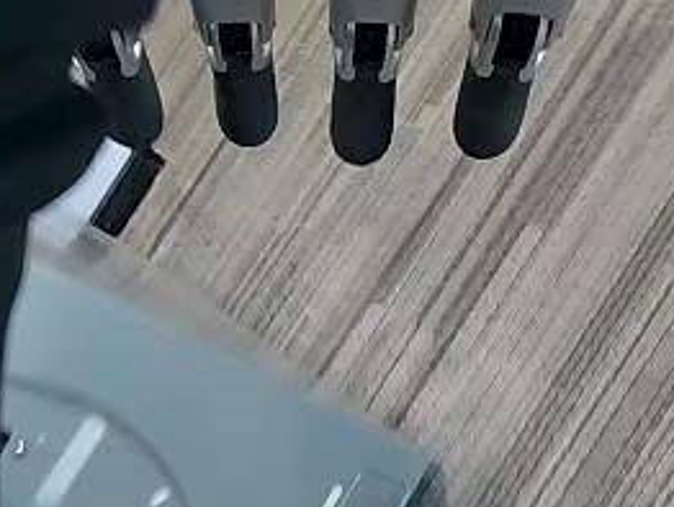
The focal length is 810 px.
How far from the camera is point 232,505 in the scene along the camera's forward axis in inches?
17.77

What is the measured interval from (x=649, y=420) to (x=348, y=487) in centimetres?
26.3

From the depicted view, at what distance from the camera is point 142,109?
0.542 ft

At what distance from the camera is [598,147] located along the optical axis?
76.2 centimetres

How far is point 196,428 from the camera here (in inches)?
16.31

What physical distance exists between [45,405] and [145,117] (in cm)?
22.5

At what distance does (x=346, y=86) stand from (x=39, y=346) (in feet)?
0.716

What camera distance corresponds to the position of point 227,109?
181mm

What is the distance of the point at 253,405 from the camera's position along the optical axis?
1.443 feet

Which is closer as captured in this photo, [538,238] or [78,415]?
[78,415]

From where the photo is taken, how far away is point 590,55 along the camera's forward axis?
0.808m

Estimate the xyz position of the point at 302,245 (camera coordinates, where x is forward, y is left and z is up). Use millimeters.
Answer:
(892, 40, 8)

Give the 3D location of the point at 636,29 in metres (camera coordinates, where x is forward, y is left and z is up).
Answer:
(0.796, -0.277, 0.206)

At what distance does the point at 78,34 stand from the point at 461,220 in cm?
75.1

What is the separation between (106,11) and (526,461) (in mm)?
657

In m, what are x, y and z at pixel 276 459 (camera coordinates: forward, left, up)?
(0.466, 0.036, -0.121)

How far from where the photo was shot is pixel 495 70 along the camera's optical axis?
0.171 m

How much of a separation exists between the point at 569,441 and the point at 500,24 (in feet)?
1.838

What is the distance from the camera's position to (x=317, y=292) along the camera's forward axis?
85.4 centimetres
